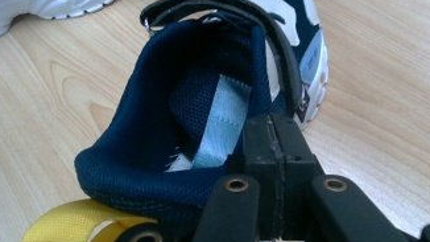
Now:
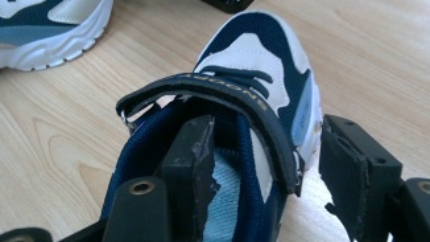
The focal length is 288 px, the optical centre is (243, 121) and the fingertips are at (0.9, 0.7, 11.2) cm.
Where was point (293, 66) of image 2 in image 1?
[305, 17]
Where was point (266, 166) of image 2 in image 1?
[276, 74]
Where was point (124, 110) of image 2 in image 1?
[147, 18]
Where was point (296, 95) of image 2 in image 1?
[305, 40]
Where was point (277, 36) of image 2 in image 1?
out of view
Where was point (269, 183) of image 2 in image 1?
[277, 89]
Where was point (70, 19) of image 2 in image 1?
out of view
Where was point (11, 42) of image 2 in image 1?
out of view
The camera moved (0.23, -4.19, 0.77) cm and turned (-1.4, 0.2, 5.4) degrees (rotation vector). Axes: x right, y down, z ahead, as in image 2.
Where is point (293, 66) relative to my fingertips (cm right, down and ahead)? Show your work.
Same point in image 1: (305, 17)
Lens distortion: small
Corrected for the turn = (305, 17) rotated by (1.4, -0.2, -5.4) degrees = (294, 4)
Parallax in y = 4 - 66 = -62 px
Pixels from centre = 4 - 121 = -117 px
Depth = (focal length · move down - pixels from centre · move ahead) / parallax = (288 · (-4.19) - (-117) · 0.77) / (-62) = (-1206.72 - (-90.09)) / (-62) = -1116.63 / (-62) = 18.0 cm
Right of the camera = (x - centre x) · depth / focal length = (293 - 243) · 18.0 / 288 = 3.1 cm
Down from the camera = (y - centre y) · depth / focal length = (66 - 121) · 18.0 / 288 = -3.4 cm
From the fingertips = (right, down, depth) - fingertips = (3.1, -3.4, 18.0) - (0.9, 0.7, 11.2) = (2.2, -4.1, 6.8) cm
Between the fingers? no
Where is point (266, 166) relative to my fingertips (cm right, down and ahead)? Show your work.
Same point in image 1: (276, 74)
Lens distortion: small
Corrected for the turn = (276, 74) rotated by (1.4, -0.2, -5.4) degrees = (270, 64)
Parallax in y = 64 - 166 = -102 px
Pixels from centre = 64 - 121 = -57 px
Depth = (focal length · move down - pixels from centre · move ahead) / parallax = (288 · (-4.19) - (-57) · 0.77) / (-102) = (-1206.72 - (-43.89)) / (-102) = -1162.83 / (-102) = 11.4 cm
Right of the camera = (x - centre x) · depth / focal length = (266 - 243) · 11.4 / 288 = 0.9 cm
Down from the camera = (y - centre y) · depth / focal length = (166 - 121) · 11.4 / 288 = 1.8 cm
From the fingertips = (right, down, depth) - fingertips = (0.9, 1.8, 11.4) - (0.9, 0.7, 11.2) = (0.0, 1.1, 0.2) cm
Between the fingers? maybe
